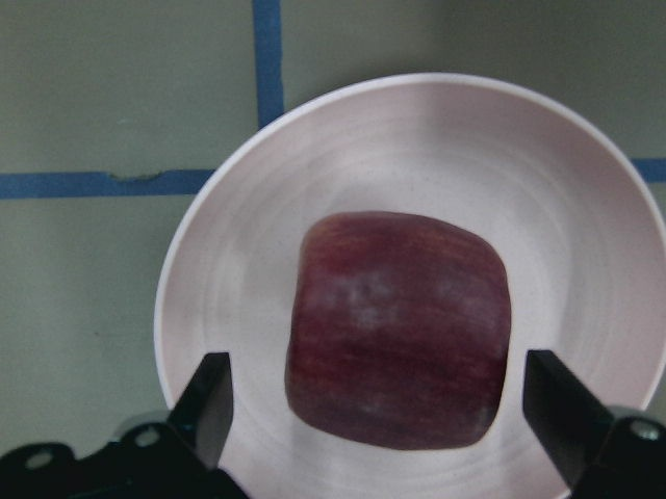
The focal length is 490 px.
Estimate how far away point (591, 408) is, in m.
0.111
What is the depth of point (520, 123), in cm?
16.8
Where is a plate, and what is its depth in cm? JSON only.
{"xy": [475, 153], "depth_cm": 18.1}
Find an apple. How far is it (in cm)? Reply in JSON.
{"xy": [401, 316], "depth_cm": 12.6}
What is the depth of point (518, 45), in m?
0.182
